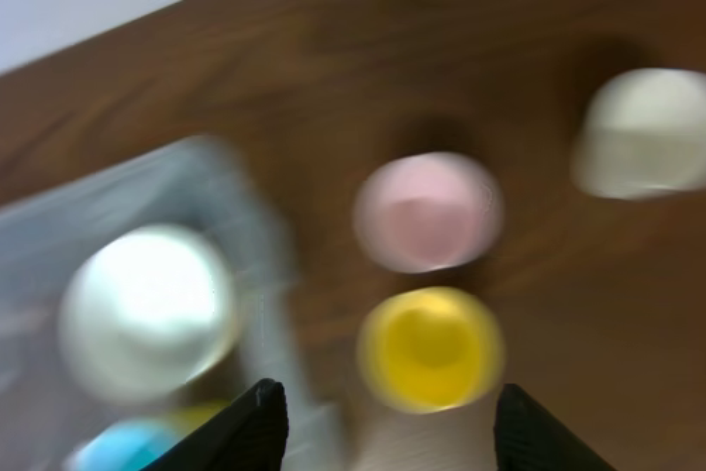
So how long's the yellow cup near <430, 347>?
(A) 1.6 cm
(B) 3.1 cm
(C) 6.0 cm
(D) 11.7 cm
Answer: D
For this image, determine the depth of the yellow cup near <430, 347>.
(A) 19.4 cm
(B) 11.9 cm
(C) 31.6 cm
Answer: C
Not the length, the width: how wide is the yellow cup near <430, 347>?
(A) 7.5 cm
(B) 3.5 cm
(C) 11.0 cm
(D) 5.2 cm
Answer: A
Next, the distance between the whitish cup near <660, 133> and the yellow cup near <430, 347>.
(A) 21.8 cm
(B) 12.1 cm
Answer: A
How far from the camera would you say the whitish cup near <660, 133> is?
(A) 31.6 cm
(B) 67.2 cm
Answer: A
